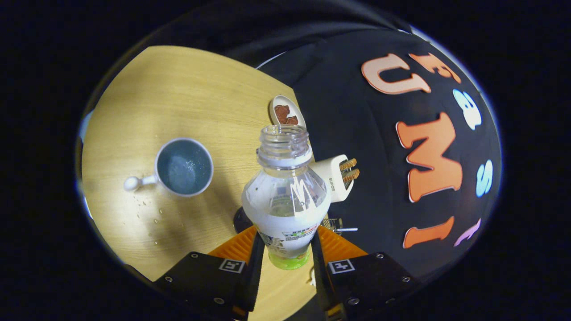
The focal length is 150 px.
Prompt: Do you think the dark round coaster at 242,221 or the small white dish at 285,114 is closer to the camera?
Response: The dark round coaster.

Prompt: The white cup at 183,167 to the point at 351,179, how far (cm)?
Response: 40.0 cm.

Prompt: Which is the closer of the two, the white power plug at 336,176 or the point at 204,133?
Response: The point at 204,133.

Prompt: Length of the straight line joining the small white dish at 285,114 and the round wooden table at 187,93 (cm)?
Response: 36.8 cm.

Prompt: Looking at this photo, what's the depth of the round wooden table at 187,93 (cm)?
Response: 24.3 cm.

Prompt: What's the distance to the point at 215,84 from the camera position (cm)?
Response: 31.9 cm.

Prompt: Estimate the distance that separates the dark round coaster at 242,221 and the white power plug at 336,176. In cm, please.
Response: 24.3 cm.

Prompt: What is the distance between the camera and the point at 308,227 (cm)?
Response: 8.4 cm.

